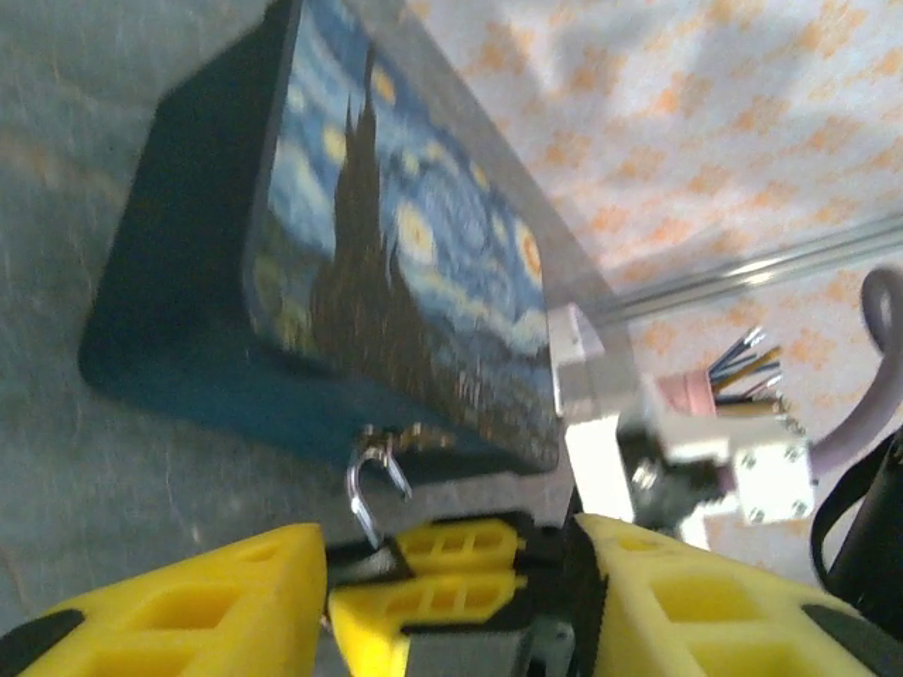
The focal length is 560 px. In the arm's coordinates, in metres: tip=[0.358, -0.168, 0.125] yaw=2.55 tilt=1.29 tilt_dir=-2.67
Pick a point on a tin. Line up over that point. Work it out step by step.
Tin: pixel (198, 268)
Where the gripper would land: (88, 588)
Gap right in the picture ≈ -0.027 m (measured parallel to the ground, though from here the point appears right of the landing spot)
Gap up in the picture ≈ 0.064 m
Picture right, in the arm's axes = (cos(yaw), sin(yaw)) = (cos(2.55), sin(2.55)) = (-0.830, 0.558)
Picture up, in the arm's axes = (-sin(yaw), cos(yaw)) = (-0.558, -0.830)
Move = gap right × picture right + gap up × picture up = -0.027 × (-0.830, 0.558) + 0.064 × (-0.558, -0.830) = (-0.013, -0.068) m
Goal = tip + move = (0.358, -0.168) + (-0.013, -0.068) = (0.345, -0.236) m
Length of the move = √((-0.013)² + (-0.068)²) = 0.069 m
Lined up already (within 0.02 m)? 0.069 ≥ 0.02, so no
